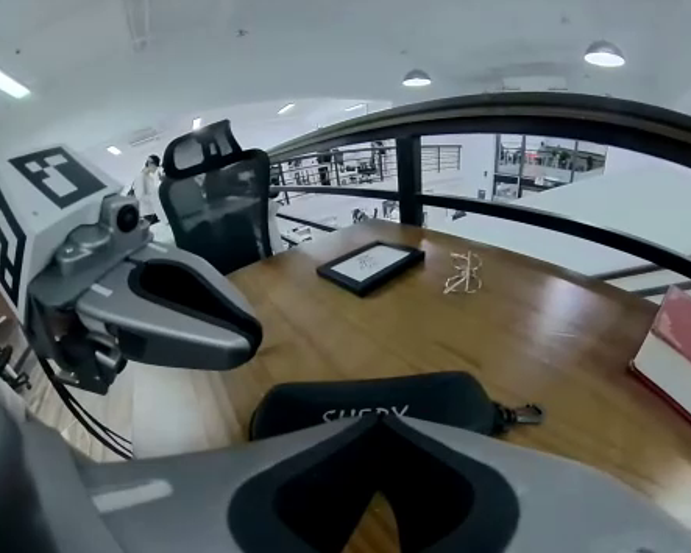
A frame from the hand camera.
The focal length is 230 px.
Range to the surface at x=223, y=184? 34.1 inches
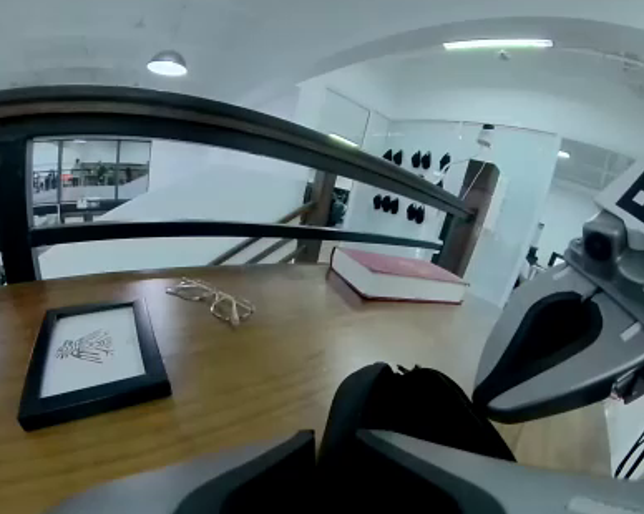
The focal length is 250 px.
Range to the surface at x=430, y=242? 40.8 inches
